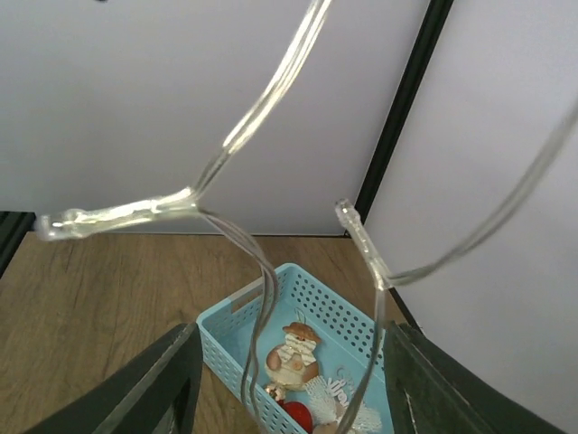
Measured from the camera, point [366, 358] is 57cm away.
The camera's distance to point [534, 184] comes out to 48cm.
Point [385, 312] has a depth from the camera of 68cm.
The camera is separated from point [498, 100] by 54cm.
The z-distance from the camera to point [185, 238] is 74cm.
Looking through the camera, point [508, 235] is about 52cm away.
Judging by eye, point [494, 217] is 53cm from the camera.
